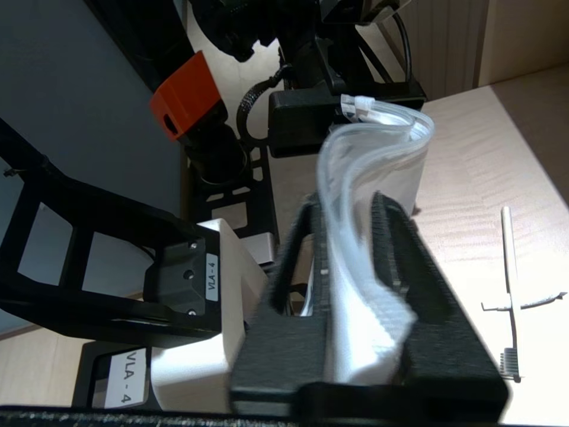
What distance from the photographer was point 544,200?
0.39m

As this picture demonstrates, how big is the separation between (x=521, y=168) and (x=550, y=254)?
0.11 m

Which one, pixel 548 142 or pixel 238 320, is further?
pixel 548 142

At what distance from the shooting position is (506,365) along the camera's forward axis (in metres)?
0.32

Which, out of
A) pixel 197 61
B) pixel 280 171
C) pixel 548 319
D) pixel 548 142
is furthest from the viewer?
pixel 280 171

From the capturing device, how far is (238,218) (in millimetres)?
643

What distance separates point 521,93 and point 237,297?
17.25 inches

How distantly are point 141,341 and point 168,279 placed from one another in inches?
2.00

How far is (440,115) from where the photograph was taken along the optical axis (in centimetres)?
49.5

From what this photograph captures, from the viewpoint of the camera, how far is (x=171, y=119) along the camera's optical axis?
0.54 meters

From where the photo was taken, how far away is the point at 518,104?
0.47 metres

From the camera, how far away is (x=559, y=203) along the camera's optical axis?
0.39m

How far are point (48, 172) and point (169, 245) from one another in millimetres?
104

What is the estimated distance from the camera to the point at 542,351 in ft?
1.05

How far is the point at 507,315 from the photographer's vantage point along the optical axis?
13.60 inches

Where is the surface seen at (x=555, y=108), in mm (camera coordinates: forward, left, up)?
(448, -336, 130)

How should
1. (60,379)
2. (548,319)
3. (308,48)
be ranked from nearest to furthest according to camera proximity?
1. (308,48)
2. (548,319)
3. (60,379)

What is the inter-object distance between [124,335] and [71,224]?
90 mm

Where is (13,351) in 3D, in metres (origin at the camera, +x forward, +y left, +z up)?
(1.531, 1.018, -0.520)

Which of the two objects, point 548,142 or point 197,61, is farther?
point 197,61

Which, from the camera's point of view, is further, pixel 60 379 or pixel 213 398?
pixel 60 379

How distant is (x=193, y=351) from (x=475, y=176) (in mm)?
355

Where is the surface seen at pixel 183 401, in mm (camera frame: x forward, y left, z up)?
(324, 83, -154)
